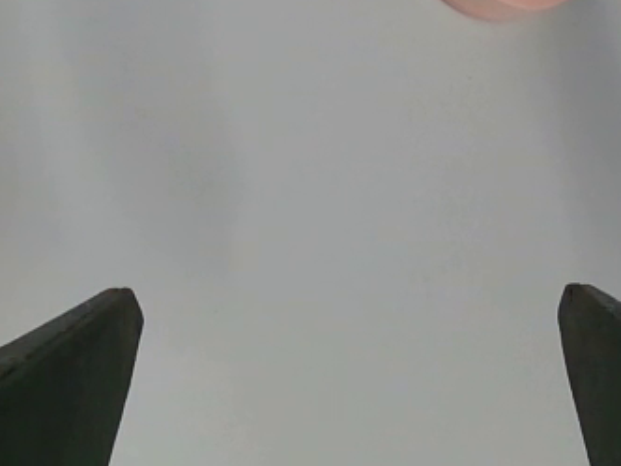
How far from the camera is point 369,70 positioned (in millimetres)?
323

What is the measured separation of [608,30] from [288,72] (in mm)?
191

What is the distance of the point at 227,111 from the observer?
298mm

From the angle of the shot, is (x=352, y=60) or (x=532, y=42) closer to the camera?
(x=352, y=60)

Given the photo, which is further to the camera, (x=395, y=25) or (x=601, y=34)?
(x=601, y=34)

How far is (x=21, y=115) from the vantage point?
0.266 m

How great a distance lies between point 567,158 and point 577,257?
54 millimetres

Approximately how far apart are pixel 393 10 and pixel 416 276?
122 millimetres

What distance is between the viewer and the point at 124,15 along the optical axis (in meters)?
0.278

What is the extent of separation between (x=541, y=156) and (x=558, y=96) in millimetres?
33

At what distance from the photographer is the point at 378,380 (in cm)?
33.7

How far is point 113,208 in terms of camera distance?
28.2cm

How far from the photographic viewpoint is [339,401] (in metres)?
0.329

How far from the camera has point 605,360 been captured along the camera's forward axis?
0.395 ft

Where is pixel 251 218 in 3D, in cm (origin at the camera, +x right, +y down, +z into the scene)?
(-2.4, -0.6, 30.5)

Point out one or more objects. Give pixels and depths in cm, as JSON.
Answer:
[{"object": "pale blue table", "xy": [255, 81], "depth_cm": 30.2}]

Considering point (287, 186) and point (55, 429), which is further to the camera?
point (287, 186)

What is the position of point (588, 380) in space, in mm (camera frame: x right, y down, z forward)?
(50, 27, 130)
